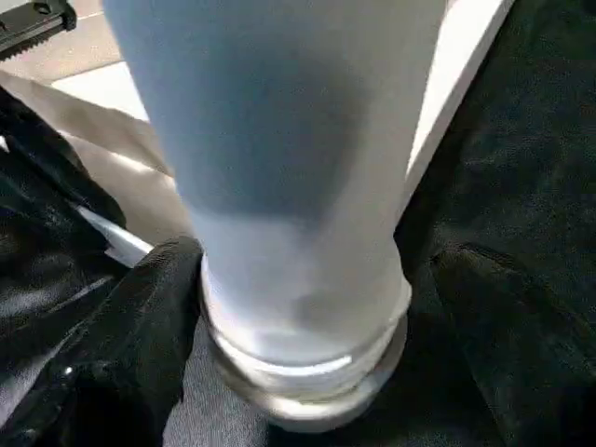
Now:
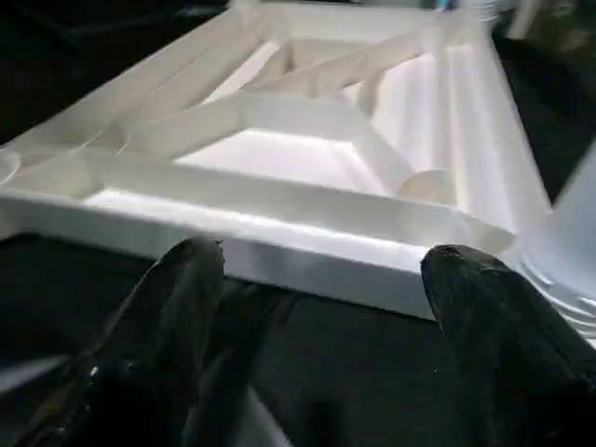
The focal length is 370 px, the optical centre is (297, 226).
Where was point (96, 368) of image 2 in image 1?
on the gripper
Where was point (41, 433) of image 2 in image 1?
on the gripper
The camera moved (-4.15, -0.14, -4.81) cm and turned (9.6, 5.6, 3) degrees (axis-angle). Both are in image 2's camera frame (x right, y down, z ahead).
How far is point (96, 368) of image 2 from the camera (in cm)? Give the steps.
Same point in image 1: it moves with the camera, so can't triangulate
Depth by eye: about 6.1 cm
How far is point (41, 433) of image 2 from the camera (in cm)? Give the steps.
Same point in image 1: it moves with the camera, so can't triangulate
Depth by eye: about 5.3 cm
